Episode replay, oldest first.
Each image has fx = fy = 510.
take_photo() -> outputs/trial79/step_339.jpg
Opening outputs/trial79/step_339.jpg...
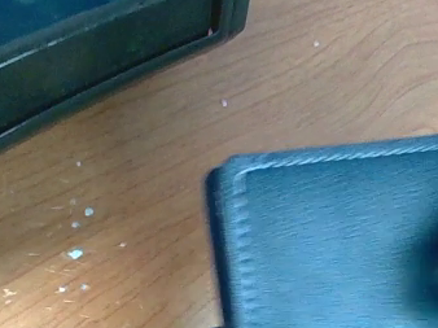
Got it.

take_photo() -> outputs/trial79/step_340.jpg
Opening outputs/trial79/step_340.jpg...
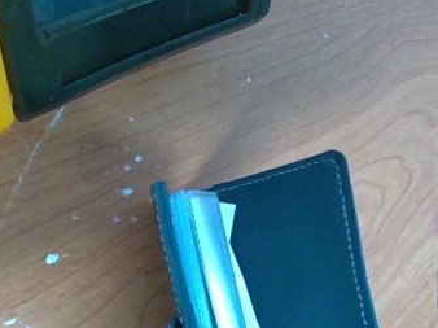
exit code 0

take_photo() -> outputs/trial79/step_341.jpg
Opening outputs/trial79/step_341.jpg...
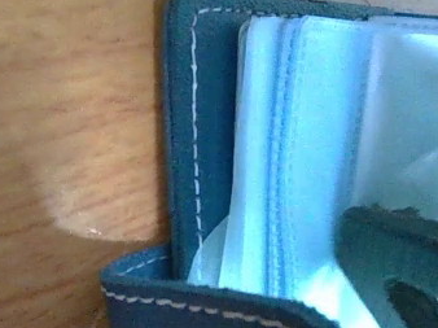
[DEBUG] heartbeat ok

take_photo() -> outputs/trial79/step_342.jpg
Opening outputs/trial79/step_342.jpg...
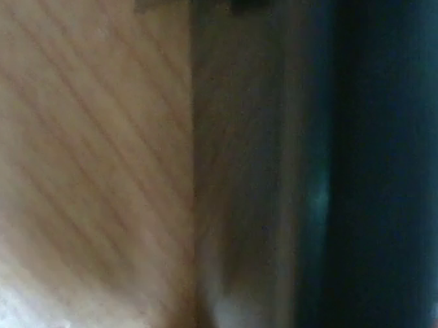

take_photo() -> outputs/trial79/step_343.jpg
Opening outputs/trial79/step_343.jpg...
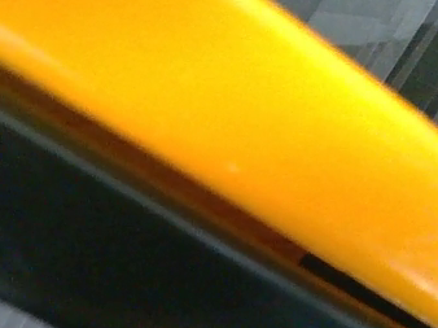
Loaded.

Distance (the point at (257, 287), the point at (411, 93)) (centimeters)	8.8
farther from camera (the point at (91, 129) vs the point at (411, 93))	point at (411, 93)
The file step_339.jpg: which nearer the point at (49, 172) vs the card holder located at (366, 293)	card holder located at (366, 293)
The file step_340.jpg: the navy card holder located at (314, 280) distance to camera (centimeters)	18.5
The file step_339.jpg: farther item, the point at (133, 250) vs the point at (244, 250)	point at (133, 250)
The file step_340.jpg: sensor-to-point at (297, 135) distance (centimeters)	26.6
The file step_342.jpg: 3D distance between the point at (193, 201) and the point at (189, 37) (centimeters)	3.3
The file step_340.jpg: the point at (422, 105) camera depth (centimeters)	32.6
